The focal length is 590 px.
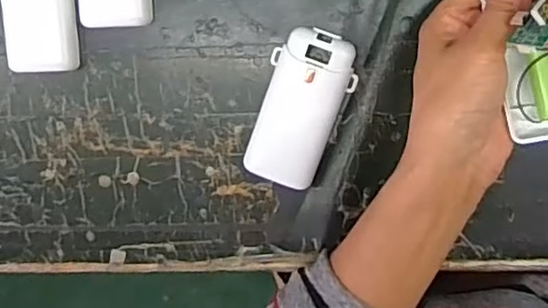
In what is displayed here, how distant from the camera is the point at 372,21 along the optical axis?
1.128 ft

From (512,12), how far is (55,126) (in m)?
0.283

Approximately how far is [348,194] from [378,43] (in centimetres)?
9.3

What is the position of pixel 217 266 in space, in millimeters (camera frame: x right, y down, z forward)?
(-35, 72, 391)

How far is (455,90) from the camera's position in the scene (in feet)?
0.923

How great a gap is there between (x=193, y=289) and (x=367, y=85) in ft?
3.237

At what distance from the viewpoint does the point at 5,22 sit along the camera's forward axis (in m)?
0.369

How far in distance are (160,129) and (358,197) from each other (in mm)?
131

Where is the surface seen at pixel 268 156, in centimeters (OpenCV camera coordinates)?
(-0.3, 0.1, 36.0)

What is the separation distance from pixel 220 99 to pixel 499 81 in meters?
0.166

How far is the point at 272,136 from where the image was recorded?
355 mm

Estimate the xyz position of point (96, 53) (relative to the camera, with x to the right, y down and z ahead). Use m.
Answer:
(-0.110, -0.063, 0.371)

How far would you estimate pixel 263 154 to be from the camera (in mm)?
361

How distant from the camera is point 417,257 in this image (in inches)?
12.78

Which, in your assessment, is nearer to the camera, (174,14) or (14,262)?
(174,14)

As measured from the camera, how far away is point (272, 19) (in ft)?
1.158

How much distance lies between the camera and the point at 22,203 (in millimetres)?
403

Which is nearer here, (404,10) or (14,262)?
(404,10)

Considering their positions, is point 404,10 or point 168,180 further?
point 168,180

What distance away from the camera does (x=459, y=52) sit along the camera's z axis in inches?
11.17

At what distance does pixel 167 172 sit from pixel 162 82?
0.057 meters
